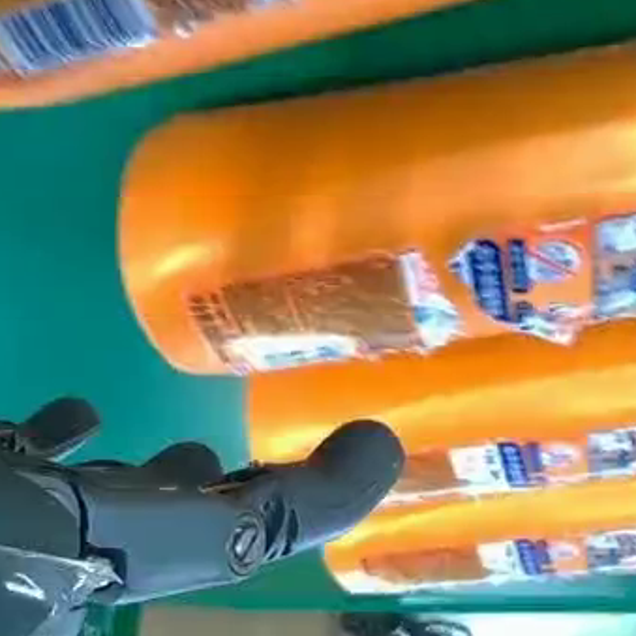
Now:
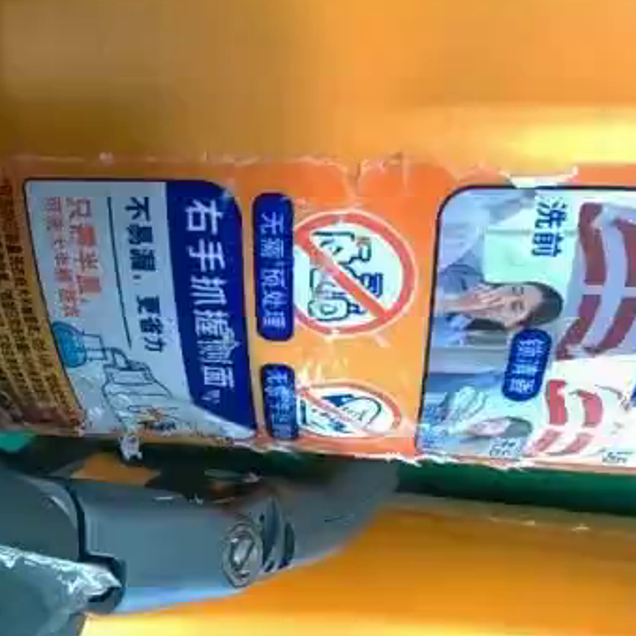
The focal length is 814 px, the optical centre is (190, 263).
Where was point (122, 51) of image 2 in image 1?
out of view
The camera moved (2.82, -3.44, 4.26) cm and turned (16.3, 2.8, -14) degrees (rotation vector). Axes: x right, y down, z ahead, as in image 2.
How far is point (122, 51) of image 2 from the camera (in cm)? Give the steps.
Same point in image 1: out of view, so can't triangulate
Depth by eye ≈ 9.8 cm
